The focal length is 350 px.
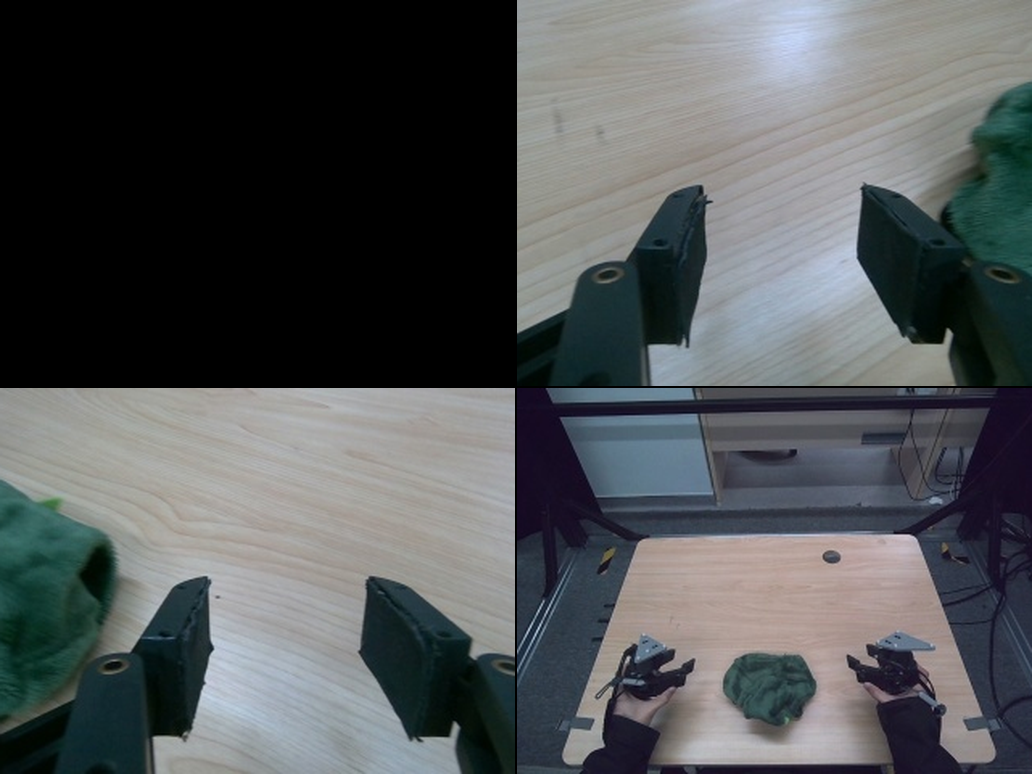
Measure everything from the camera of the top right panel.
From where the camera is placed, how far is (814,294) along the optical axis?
15.3cm

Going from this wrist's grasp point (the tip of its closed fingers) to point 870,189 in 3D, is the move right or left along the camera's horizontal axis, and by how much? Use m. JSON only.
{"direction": "right", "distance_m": 0.027}

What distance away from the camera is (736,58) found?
23.3 centimetres

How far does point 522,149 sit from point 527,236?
0.184 ft

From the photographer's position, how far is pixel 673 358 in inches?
5.27

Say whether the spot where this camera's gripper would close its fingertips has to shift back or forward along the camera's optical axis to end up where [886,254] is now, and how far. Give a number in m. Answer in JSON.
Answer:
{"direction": "back", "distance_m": 0.024}

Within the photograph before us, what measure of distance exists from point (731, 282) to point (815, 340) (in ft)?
0.14

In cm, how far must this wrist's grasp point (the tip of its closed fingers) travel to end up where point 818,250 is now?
5.8

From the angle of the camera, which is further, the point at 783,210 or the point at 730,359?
the point at 783,210

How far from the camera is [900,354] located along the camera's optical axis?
14.4 cm

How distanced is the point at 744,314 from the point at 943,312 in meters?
0.09

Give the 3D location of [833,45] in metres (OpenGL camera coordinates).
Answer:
(0.041, 0.104, -0.249)

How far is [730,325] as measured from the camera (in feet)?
0.47

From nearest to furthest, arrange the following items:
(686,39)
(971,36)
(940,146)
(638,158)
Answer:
(638,158)
(940,146)
(686,39)
(971,36)

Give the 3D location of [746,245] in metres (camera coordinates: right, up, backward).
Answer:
(-0.013, -0.024, -0.162)

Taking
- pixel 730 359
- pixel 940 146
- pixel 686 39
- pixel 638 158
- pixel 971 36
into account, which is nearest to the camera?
pixel 730 359

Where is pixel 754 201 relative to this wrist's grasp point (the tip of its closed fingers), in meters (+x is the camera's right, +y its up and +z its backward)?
(-0.011, 0.003, -0.062)

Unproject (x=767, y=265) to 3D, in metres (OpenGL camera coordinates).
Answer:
(-0.004, -0.033, -0.158)

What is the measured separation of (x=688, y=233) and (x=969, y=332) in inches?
2.39

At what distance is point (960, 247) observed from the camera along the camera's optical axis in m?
0.07

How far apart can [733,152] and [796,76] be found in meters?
0.07

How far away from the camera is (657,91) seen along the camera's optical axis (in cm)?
21.0

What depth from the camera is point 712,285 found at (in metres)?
0.15

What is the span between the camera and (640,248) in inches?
2.75

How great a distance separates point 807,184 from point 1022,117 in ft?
0.32

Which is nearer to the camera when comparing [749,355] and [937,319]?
[937,319]

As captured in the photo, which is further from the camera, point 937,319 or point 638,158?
point 638,158
